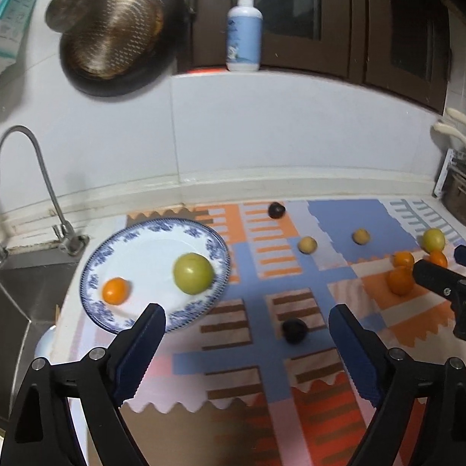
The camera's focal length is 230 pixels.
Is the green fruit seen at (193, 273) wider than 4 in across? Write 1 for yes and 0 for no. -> 0
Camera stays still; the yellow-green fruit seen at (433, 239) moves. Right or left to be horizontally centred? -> Left.
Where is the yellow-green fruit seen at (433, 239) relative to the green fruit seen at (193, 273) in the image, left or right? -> Right.
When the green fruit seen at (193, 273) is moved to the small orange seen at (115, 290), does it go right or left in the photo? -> Left.
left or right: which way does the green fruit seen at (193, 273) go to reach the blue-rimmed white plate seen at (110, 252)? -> Left.
